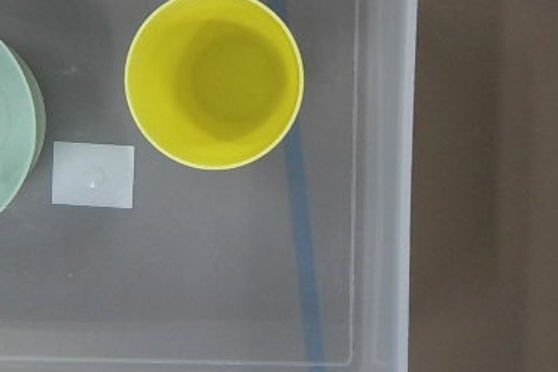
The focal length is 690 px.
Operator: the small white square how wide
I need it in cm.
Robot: It measures about 4.7 cm.
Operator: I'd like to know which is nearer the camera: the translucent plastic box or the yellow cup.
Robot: Closer: the translucent plastic box
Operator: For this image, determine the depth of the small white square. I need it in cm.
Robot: Depth: 38.6 cm.
